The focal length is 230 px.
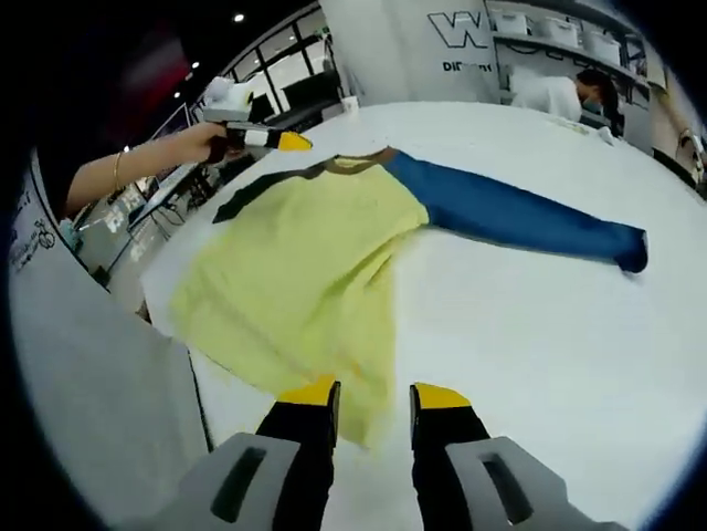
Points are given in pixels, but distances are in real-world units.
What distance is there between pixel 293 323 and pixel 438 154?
1.216 feet

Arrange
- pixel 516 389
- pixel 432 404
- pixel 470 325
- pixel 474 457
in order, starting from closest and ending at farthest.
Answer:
pixel 474 457
pixel 432 404
pixel 516 389
pixel 470 325

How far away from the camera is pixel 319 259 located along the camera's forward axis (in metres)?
0.25

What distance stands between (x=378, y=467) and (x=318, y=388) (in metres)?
0.08

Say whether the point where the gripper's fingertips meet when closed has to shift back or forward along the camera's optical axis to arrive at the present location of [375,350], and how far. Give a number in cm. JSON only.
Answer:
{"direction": "forward", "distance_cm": 4.3}

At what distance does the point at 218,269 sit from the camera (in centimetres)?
29.7

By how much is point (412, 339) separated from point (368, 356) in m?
0.04

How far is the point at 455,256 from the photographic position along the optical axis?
21.3 cm

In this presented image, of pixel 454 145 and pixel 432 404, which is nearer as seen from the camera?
pixel 432 404

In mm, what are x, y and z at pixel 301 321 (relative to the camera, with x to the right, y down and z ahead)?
(-58, 43, 204)

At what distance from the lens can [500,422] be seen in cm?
11.3

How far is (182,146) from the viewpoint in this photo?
0.740ft

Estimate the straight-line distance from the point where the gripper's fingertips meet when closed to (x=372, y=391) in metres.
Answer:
0.04

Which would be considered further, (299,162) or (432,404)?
(299,162)

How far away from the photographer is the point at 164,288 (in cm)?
32.5

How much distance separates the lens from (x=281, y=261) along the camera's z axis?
267 mm

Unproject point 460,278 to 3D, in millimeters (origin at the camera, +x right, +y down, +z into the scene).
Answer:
(84, 3, 196)

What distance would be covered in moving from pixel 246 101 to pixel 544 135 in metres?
0.66

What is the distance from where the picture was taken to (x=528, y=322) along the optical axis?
0.15 meters

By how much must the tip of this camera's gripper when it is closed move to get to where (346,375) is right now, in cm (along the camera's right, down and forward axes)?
(-2.5, 1.9, 3.4)

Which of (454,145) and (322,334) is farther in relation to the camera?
(454,145)

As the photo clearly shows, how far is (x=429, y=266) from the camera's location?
0.21m

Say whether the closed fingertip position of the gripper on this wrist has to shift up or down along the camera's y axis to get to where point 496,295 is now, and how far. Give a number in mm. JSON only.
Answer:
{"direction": "up", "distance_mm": 37}

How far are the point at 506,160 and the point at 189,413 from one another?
0.57 meters

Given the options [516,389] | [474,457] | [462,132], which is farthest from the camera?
[462,132]

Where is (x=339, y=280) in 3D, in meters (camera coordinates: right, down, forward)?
(-0.024, 0.006, 0.222)

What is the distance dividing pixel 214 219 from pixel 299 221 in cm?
27.8
